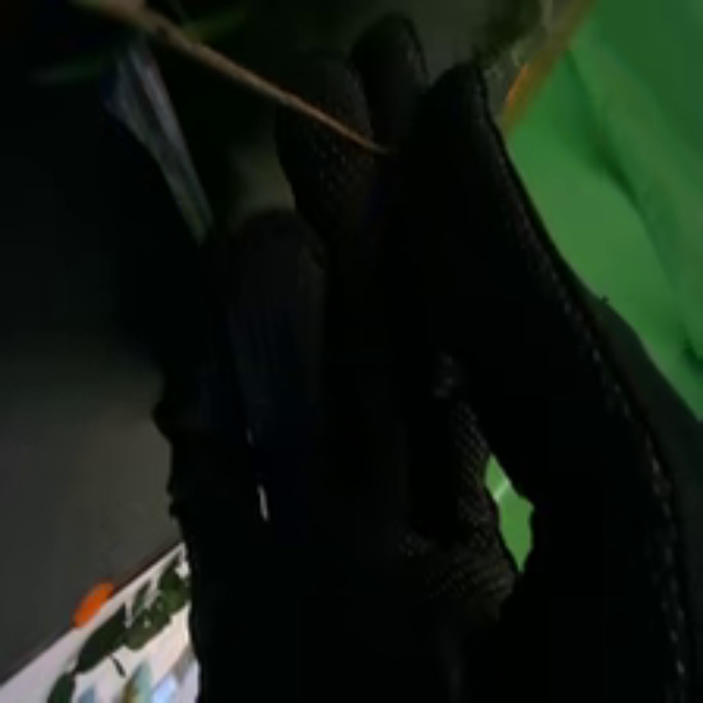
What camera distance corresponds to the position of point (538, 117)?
1.116 meters

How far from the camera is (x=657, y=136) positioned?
1017mm

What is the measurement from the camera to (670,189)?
1015 mm

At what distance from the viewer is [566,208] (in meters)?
1.092

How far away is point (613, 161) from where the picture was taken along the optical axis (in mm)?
1084

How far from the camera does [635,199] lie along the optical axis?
1.067 metres

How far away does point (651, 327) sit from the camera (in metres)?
1.041

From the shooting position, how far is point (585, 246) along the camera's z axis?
107.9 centimetres

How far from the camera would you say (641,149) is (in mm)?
1041
